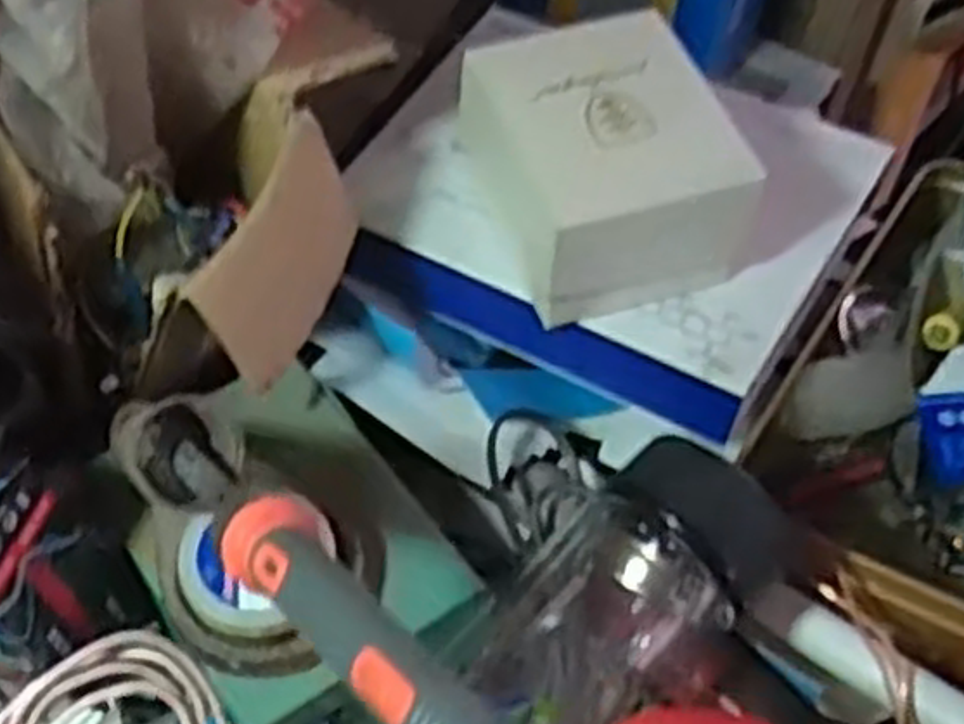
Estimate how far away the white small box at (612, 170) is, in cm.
51.3
